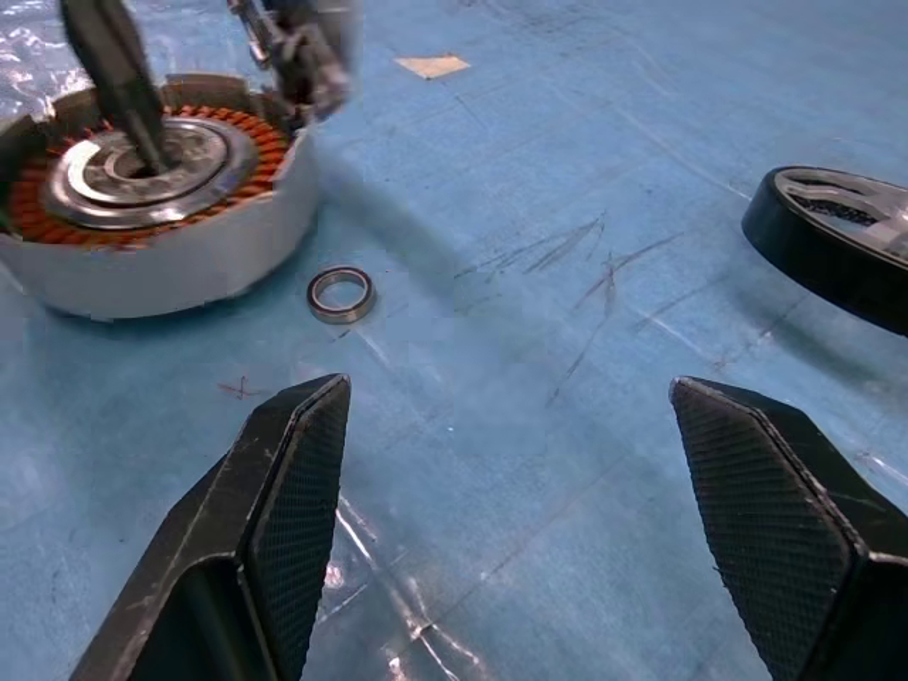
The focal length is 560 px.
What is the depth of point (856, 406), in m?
0.146
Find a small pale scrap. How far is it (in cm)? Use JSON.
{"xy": [427, 67], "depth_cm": 26.4}
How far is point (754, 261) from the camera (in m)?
0.182
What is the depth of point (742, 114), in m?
0.246
